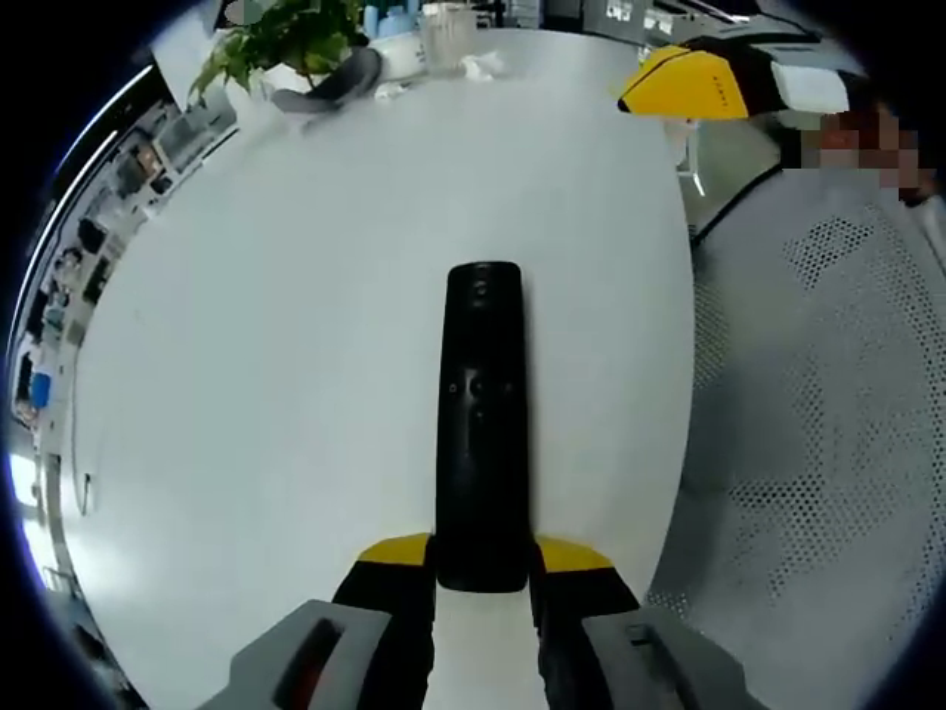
I'm curious how wide the black remote control is. [inches] Digits only.
Answer:
1.3
